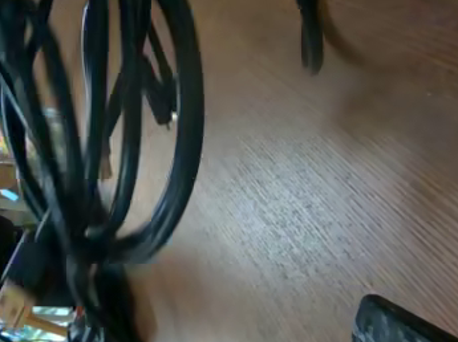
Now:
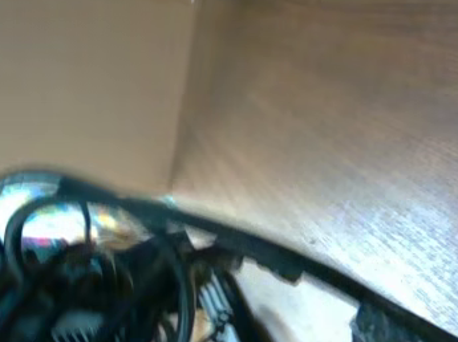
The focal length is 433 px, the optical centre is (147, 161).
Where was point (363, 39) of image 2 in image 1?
out of view
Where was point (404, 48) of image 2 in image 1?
out of view
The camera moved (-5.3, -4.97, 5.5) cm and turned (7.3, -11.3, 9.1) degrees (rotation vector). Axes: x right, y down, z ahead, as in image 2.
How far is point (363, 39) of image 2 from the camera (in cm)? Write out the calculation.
In image 1: out of view, so can't triangulate
Depth ≈ 31.8 cm
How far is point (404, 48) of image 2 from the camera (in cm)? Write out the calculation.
In image 1: out of view, so can't triangulate
Depth ≈ 27.8 cm
